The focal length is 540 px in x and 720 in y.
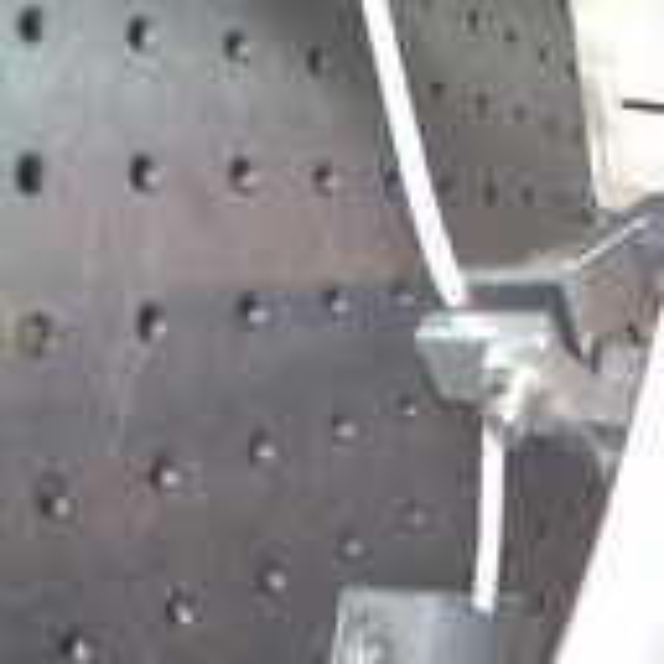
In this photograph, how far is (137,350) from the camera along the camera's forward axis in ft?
0.359

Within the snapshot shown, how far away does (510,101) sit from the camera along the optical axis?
0.194 metres

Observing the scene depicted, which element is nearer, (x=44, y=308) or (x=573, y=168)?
(x=44, y=308)

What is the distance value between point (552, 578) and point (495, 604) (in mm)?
47

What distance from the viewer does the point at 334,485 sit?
140 millimetres

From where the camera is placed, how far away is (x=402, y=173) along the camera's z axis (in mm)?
156

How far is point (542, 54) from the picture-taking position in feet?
0.702

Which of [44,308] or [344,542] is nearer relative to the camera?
[44,308]

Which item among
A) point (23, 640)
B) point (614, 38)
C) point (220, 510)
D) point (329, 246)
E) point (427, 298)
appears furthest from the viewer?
point (614, 38)

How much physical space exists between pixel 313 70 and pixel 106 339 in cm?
8.0

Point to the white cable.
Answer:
(422,184)

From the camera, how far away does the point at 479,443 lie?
0.580 ft

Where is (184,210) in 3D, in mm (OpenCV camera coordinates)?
(-32, -20, 116)

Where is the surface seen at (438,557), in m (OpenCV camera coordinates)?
(0.035, 0.054, 0.164)

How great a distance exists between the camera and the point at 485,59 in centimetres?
18.5

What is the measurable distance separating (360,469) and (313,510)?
1.7 centimetres

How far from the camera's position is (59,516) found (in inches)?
3.89

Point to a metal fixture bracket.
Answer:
(526,350)

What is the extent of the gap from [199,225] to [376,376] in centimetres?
5.8
